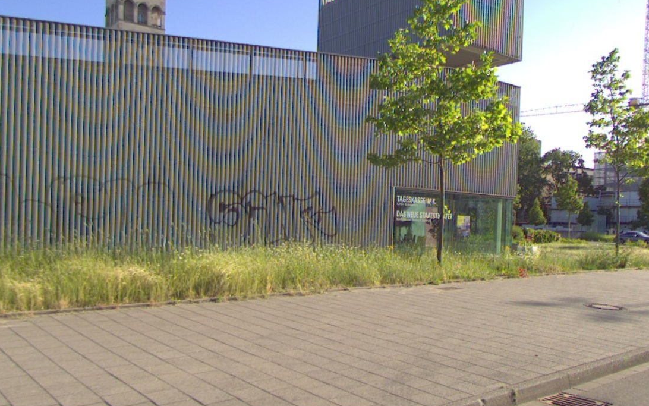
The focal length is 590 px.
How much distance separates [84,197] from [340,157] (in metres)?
8.76

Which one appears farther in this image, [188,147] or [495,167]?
[495,167]

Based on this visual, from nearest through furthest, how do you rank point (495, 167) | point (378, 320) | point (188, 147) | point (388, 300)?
point (378, 320), point (388, 300), point (188, 147), point (495, 167)

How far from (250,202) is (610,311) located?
11.4 metres

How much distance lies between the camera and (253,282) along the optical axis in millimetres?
10277

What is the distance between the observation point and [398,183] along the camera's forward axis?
22.4 meters

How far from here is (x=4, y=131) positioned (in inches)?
571

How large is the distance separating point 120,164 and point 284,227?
565 cm

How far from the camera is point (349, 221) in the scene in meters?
21.0

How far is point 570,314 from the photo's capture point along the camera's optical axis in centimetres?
935

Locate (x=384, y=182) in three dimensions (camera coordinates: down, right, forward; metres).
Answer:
(-0.74, 2.21, 21.98)

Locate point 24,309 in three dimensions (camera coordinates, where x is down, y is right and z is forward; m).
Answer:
(1.34, -3.93, 7.60)

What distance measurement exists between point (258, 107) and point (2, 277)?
11.2 metres

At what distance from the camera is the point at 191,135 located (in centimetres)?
1744

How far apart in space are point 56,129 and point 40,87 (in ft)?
3.50

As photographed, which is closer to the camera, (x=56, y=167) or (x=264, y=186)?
(x=56, y=167)

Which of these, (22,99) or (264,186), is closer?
(22,99)

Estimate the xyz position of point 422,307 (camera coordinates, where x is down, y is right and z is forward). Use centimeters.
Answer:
(161, 157, 943)

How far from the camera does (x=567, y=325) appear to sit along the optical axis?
8.47 meters

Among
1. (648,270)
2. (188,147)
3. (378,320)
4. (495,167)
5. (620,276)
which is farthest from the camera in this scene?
(495,167)

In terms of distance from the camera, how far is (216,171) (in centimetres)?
1791

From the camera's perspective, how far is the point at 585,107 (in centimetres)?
2371

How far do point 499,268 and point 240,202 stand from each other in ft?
26.1
